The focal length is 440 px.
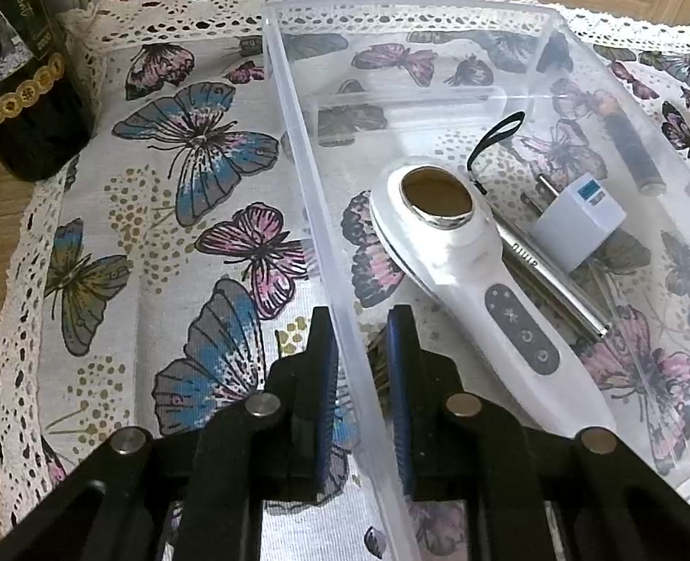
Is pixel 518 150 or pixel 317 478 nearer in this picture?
pixel 317 478

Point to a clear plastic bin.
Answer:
(336, 248)

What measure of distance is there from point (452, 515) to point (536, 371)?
62mm

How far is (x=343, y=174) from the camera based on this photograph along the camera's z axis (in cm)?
21.5

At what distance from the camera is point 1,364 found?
0.505ft

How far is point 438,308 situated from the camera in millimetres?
184

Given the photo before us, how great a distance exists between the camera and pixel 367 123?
0.760ft

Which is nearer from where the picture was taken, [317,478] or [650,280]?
[317,478]

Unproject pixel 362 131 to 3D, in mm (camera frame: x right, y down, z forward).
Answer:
(9, -80, 230)

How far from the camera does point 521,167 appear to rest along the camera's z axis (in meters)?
0.227

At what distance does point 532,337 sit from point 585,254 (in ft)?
0.183

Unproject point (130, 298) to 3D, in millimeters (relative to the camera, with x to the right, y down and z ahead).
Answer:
(-92, 11, 175)

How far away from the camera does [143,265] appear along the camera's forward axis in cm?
18.3

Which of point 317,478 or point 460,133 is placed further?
point 460,133

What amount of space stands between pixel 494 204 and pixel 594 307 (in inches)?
2.92

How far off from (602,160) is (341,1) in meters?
0.147

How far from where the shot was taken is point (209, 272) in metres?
0.184

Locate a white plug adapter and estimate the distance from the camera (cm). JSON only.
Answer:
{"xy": [579, 223], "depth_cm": 17.5}

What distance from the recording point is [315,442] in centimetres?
7.7
